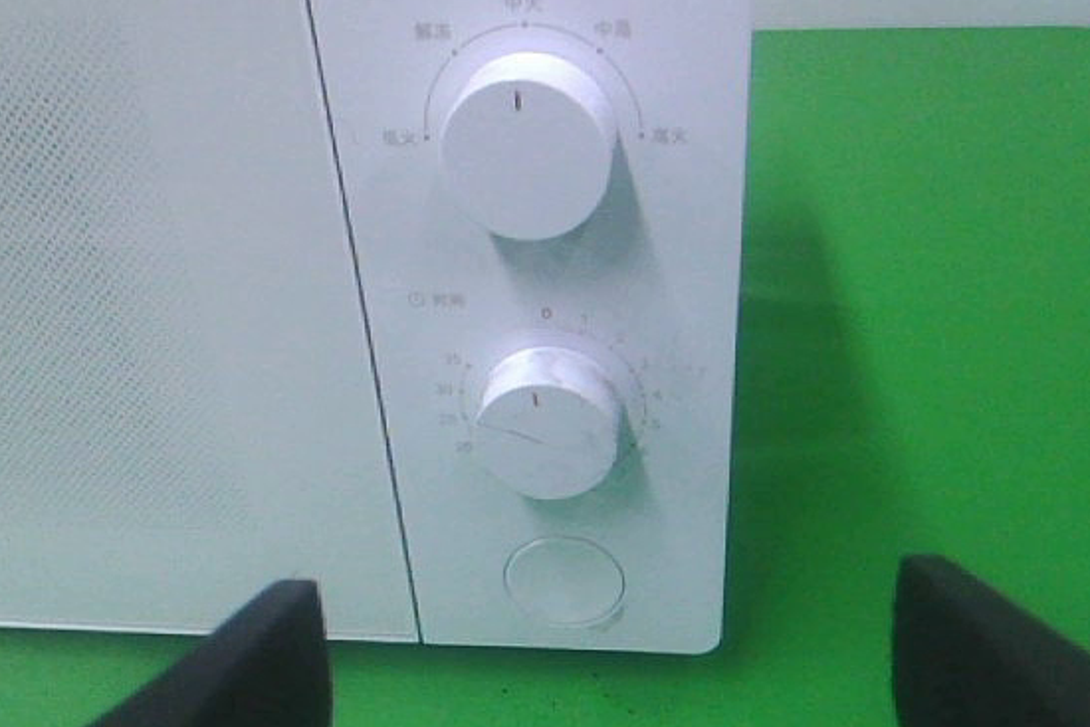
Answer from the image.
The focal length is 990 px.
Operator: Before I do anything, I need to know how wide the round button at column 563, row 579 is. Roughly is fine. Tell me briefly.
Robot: Roughly 3 centimeters.
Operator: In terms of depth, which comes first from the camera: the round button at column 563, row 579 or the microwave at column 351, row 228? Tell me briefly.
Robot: The microwave is nearer.
